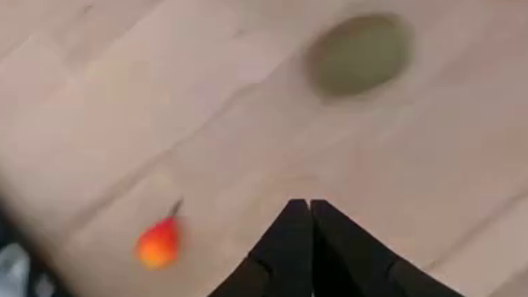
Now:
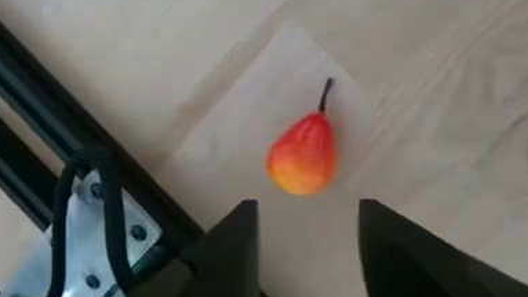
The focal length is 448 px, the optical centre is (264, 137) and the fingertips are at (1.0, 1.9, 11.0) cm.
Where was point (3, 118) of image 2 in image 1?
out of view
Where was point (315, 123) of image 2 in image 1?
[167, 226]
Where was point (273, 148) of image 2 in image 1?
[140, 239]
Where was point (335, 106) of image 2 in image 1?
[179, 218]
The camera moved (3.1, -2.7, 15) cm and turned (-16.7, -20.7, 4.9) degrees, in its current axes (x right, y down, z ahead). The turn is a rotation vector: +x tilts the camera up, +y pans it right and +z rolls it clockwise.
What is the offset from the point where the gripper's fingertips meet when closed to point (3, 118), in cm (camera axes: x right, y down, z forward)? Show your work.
In image 1: out of view, so can't triangulate
Depth by eye ~ 24.5 cm
Right of the camera = (x - centre x) * depth / focal length = (3 - 264) * 24.5 / 448 = -14.3 cm
Down from the camera = (y - centre y) * depth / focal length = (118 - 137) * 24.5 / 448 = -1.0 cm
Offset = (right, down, depth) - fingertips = (-14.3, -1.0, 24.5) - (1.0, 1.9, 11.0) = (-15.3, -2.9, 13.5) cm
Between the fingers? no
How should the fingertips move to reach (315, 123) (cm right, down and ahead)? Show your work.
In image 1: (167, 226)
Lens distortion: small
Corrected for the turn = (167, 226) rotated by (16.7, 20.7, -4.9) degrees = (334, 93)
Shift in y = 93 - 123 = -30 px
Pixels from centre = 93 - 137 = -44 px
Depth = (focal length * move down - pixels from centre * move ahead) / shift = (448 * (-2.7) - (-44) * 15) / (-30) = (-1209.6 - (-660)) / (-30) = -549.6 / (-30) = 18.3 cm
Right of the camera = (x - centre x) * depth / focal length = (315 - 264) * 18.3 / 448 = 2.1 cm
Down from the camera = (y - centre y) * depth / focal length = (123 - 137) * 18.3 / 448 = -0.6 cm
Offset = (right, down, depth) - fingertips = (2.1, -0.6, 18.3) - (1.0, 1.9, 11.0) = (1.1, -2.5, 7.3) cm
Between the fingers? no
